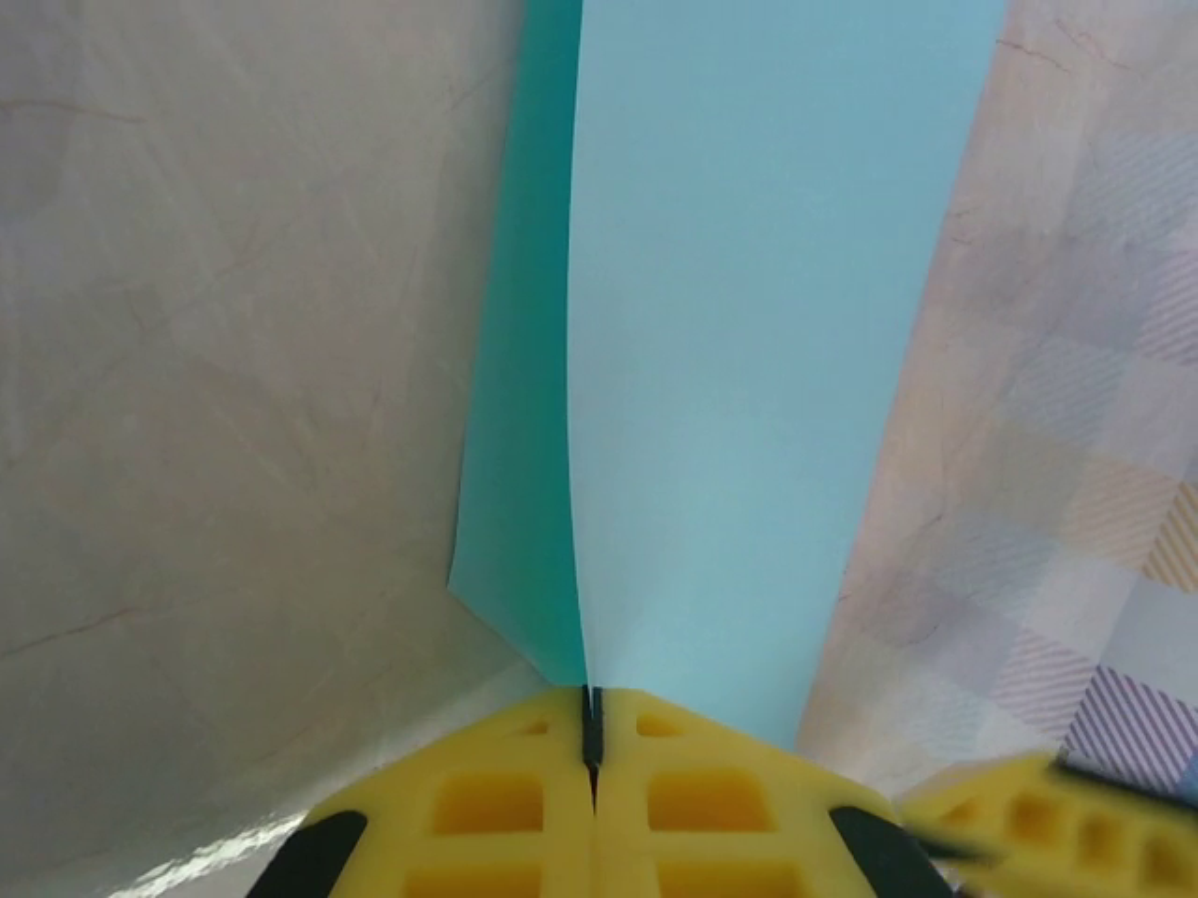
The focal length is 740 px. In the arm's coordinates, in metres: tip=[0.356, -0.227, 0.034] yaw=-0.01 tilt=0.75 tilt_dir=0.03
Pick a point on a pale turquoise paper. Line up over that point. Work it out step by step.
Pale turquoise paper: at (768, 144)
Going straight down, the gripper lands at: (519, 670)
Error right in the picture ≈ 0.041 m
Error up in the picture ≈ 0.067 m
Picture right, in the arm's axes = (cos(yaw), sin(yaw)) = (cos(-0.01), sin(-0.01)) = (1.000, -0.010)
Picture up, in the arm's axes = (-sin(yaw), cos(yaw)) = (0.010, 1.000)
Move = error right × picture right + error up × picture up = 0.041 × (1.000, -0.010) + 0.067 × (0.010, 1.000) = (0.042, 0.067) m
New position = tip + move = (0.356, -0.227) + (0.042, 0.067) = (0.398, -0.160) m
Length of the move = √(0.042² + 0.067²) = 0.079 m
Lined up before the move (within 0.02 m)? 0.079 ≥ 0.02, so no
